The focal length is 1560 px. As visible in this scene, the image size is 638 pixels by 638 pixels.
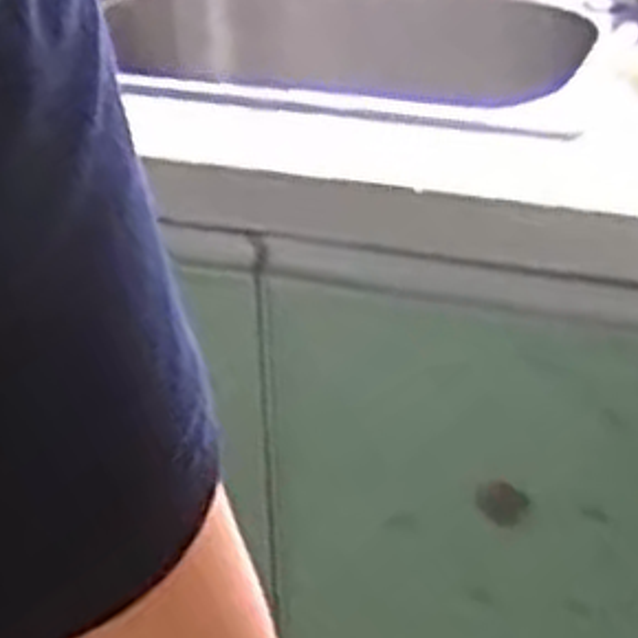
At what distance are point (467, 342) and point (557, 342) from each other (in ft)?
0.22

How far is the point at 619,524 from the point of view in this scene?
110.7 centimetres

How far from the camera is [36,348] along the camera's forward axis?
250 mm

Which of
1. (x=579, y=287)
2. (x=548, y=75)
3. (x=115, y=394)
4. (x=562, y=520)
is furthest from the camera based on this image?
(x=548, y=75)

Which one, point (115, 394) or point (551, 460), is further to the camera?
point (551, 460)

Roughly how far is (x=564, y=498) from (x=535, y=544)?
0.06m

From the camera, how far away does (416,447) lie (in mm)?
1138

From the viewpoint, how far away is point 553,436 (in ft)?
3.58

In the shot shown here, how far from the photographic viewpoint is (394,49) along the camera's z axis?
1.60m

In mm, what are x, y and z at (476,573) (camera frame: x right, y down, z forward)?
(121, 195, 1241)

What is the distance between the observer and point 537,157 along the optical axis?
3.745 ft

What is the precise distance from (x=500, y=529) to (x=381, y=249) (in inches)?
9.38

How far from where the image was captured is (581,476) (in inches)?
43.56

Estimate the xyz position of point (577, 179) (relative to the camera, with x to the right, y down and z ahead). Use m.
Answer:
(0.184, -0.100, 1.119)

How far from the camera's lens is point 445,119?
3.845ft

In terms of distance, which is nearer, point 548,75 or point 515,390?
point 515,390

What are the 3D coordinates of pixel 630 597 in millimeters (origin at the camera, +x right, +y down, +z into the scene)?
(216, 193, 1130)

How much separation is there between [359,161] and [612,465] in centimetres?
31.1

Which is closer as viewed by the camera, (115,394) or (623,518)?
(115,394)

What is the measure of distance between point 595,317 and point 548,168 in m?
0.15

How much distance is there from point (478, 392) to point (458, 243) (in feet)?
0.34

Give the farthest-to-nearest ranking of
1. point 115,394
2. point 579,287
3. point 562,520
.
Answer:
point 562,520, point 579,287, point 115,394

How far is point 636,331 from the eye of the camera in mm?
1014
